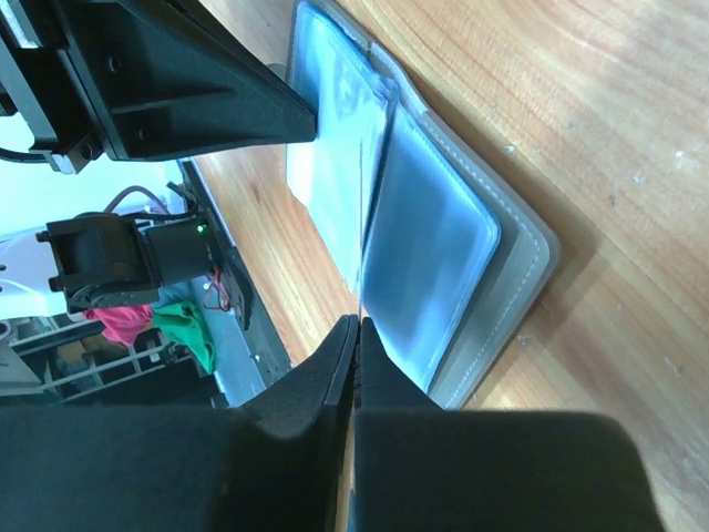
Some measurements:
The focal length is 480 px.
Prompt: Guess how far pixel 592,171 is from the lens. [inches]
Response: 4.1 inches

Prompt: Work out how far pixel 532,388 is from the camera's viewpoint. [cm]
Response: 14.3 centimeters

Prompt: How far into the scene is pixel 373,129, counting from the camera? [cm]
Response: 16.5 centimeters

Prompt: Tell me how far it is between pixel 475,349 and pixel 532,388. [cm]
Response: 2.1 centimeters

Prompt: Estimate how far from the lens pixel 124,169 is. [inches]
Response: 28.4 inches

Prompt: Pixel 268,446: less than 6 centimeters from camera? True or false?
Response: True

